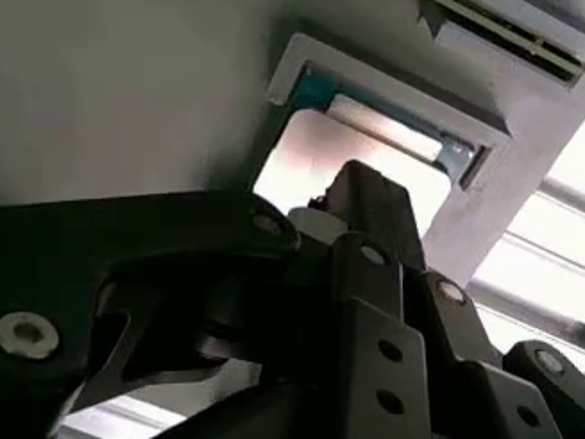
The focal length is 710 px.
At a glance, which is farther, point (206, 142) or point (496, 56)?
point (206, 142)

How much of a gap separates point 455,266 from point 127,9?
10.9cm

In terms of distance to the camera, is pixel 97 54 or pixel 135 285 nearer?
pixel 135 285

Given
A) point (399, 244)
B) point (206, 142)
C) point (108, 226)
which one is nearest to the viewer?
point (108, 226)

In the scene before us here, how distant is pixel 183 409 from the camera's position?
237 millimetres

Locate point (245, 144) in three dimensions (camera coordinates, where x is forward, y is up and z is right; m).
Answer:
(0.186, 0.019, -0.012)

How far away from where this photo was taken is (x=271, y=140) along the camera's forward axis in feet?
0.60

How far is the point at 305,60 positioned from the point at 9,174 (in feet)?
0.29

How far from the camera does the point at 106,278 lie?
0.09 m

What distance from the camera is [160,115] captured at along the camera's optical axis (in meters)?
0.18

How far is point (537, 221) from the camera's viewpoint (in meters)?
0.20

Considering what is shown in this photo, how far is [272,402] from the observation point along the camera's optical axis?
88 millimetres

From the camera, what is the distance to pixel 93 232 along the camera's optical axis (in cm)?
9.7

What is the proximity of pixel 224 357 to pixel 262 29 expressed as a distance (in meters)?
0.09

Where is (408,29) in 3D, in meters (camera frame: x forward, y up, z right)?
(0.168, 0.045, 0.027)

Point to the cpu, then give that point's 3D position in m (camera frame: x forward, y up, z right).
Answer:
(315, 153), at (0.169, 0.016, 0.006)

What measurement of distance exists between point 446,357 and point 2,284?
6.6 centimetres

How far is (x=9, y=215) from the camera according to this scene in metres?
0.09
